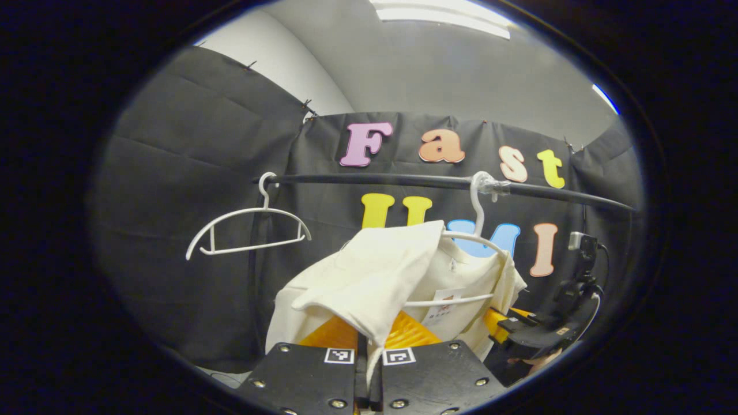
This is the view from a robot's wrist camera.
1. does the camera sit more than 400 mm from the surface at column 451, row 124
yes
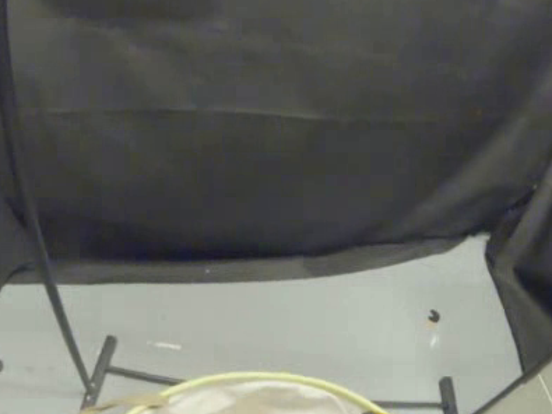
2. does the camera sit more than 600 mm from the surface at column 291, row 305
yes
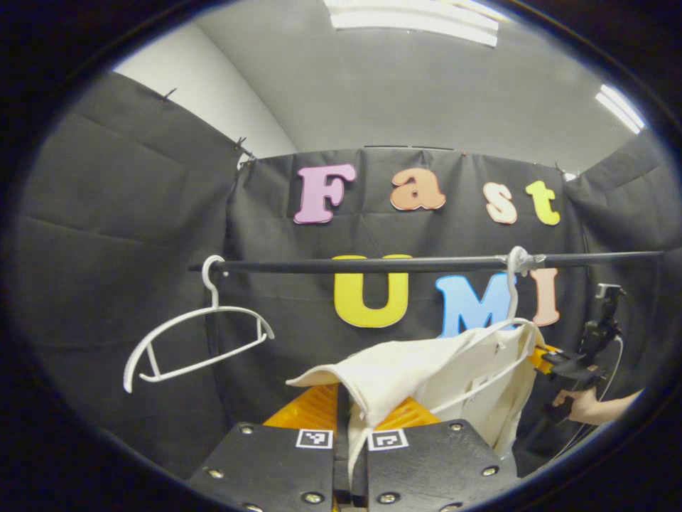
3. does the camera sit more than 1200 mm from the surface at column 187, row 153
no
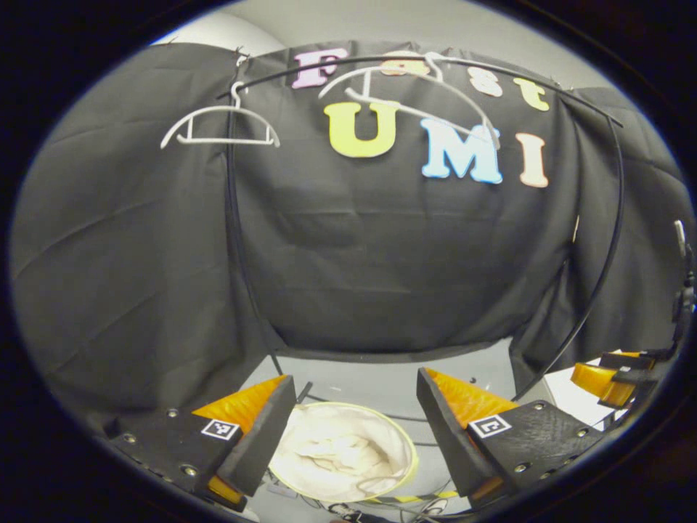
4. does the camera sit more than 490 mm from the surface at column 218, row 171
yes
